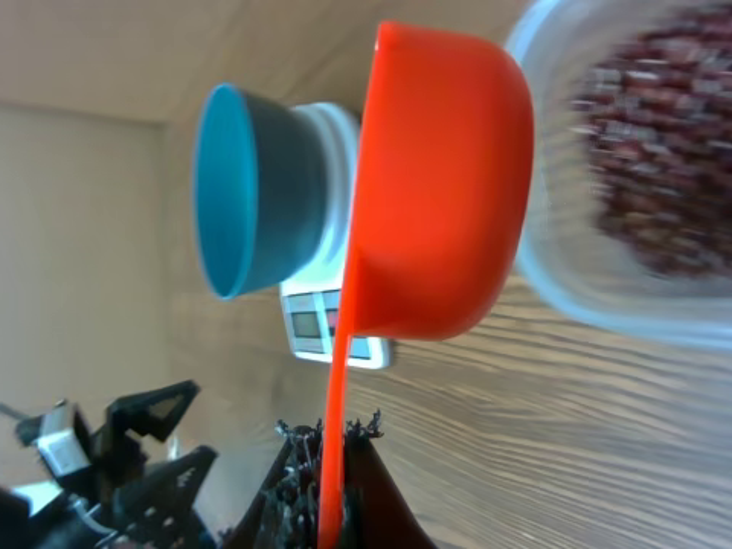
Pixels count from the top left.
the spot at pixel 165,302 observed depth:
109.4 cm.
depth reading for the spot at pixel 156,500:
38.7 cm.
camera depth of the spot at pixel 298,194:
34.0 cm.
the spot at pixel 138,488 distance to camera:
37.8 cm.
